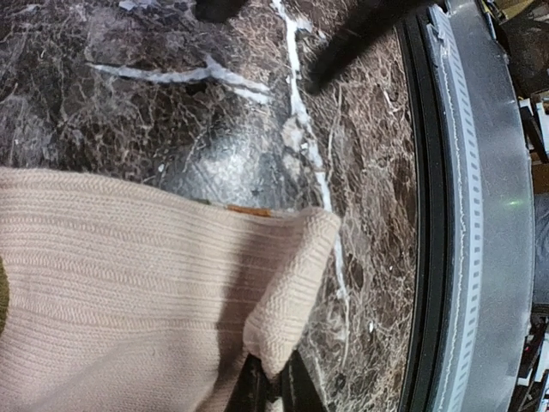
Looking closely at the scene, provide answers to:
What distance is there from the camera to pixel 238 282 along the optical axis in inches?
3.58

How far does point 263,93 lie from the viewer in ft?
0.38

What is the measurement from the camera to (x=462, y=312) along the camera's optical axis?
196mm

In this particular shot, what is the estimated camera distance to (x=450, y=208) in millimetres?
194

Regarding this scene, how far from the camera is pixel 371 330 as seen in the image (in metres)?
0.14

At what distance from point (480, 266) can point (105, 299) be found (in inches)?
11.33

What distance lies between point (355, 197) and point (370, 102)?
5.8cm

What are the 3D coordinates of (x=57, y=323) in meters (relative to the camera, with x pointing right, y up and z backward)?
(-0.054, -0.030, -0.058)

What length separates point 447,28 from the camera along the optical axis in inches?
9.78

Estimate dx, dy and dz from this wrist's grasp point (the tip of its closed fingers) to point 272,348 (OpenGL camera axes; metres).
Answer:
(-0.001, 0.013, 0.015)

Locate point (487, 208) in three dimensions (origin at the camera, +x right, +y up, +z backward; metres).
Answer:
(0.221, -0.001, -0.239)

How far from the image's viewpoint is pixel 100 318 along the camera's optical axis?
0.216 ft

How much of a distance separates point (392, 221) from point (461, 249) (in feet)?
0.31

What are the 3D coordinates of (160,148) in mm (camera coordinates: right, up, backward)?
(-36, 20, -93)

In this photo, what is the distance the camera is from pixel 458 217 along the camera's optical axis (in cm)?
19.7

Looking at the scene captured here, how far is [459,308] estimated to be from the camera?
0.19 meters

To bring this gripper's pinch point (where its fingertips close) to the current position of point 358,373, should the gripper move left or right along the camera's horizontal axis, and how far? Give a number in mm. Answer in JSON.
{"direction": "right", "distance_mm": 45}

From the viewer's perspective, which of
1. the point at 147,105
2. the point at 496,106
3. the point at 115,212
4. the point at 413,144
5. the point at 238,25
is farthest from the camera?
the point at 496,106

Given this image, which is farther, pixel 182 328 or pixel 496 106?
pixel 496 106

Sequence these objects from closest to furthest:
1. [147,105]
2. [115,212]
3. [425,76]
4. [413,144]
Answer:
1. [115,212]
2. [147,105]
3. [413,144]
4. [425,76]

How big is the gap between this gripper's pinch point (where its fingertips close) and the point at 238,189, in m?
0.06

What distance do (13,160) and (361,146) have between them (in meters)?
0.15

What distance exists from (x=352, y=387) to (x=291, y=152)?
122 millimetres

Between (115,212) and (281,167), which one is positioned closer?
(115,212)

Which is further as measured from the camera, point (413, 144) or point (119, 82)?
point (413, 144)

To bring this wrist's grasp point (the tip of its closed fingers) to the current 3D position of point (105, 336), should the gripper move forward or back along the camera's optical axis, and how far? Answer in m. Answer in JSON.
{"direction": "back", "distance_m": 0.025}

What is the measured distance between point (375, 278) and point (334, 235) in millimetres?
68
